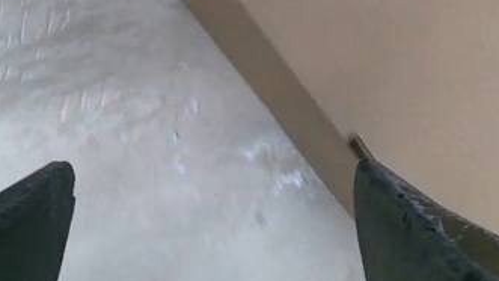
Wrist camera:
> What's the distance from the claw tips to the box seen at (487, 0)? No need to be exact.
0.11m away.
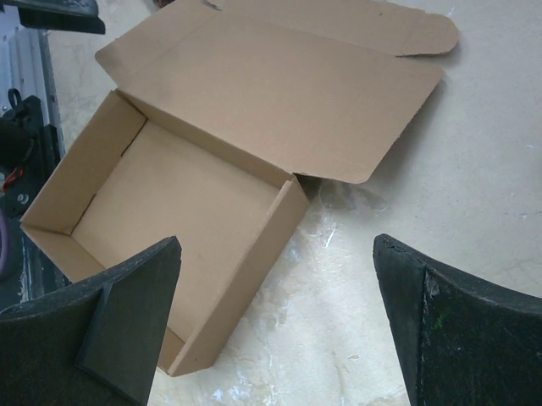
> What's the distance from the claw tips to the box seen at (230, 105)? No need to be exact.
0.22m away.
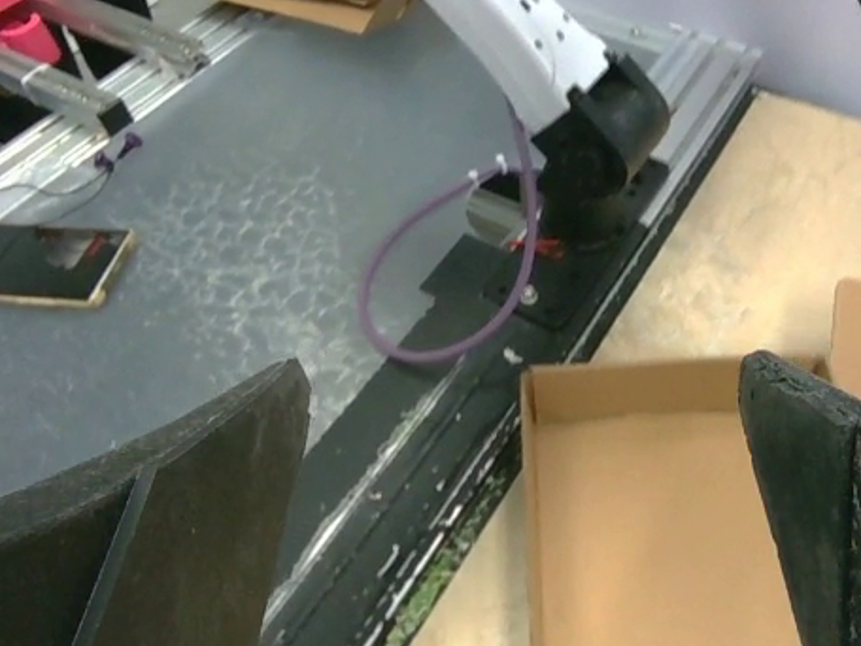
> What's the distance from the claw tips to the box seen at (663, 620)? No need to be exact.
0.34m away.
